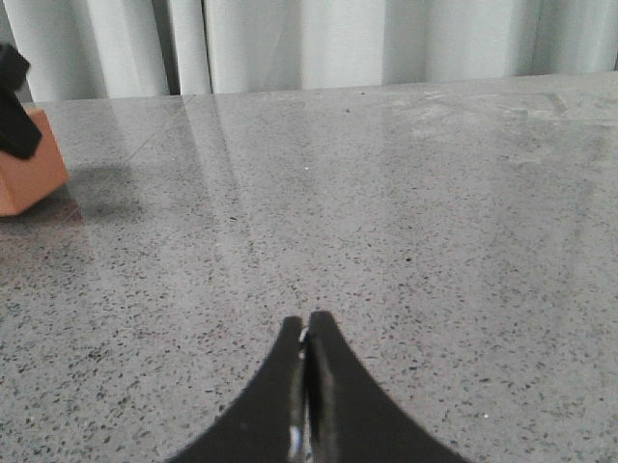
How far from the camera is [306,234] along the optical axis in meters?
0.307

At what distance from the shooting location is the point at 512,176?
363 mm

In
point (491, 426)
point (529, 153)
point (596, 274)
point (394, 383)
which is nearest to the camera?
point (491, 426)

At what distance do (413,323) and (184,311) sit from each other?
11.6cm

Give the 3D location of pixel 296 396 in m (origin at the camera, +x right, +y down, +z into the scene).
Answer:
(-0.001, 0.029, 0.079)

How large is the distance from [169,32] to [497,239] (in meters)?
0.525

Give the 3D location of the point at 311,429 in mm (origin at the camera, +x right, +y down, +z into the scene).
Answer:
(1, 44, 100)

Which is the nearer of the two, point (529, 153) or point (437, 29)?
point (529, 153)

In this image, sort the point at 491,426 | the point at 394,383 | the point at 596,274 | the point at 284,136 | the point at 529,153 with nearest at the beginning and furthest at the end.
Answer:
1. the point at 491,426
2. the point at 394,383
3. the point at 596,274
4. the point at 529,153
5. the point at 284,136

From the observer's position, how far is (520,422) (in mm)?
178

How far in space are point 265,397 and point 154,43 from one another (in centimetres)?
64.6

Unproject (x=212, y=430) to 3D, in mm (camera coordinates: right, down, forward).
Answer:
(-13, 30, 69)

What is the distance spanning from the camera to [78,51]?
0.666m

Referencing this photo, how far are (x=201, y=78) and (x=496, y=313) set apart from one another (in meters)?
0.527

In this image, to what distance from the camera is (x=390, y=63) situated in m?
0.624

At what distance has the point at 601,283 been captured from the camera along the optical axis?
0.805 feet

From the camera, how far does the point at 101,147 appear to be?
1.595 ft

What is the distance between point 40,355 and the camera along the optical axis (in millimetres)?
226

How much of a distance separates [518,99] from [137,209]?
42.3 cm

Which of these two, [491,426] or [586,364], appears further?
[586,364]

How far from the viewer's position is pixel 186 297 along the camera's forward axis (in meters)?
0.258

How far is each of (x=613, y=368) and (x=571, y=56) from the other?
0.551 metres

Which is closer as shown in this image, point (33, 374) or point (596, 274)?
point (33, 374)
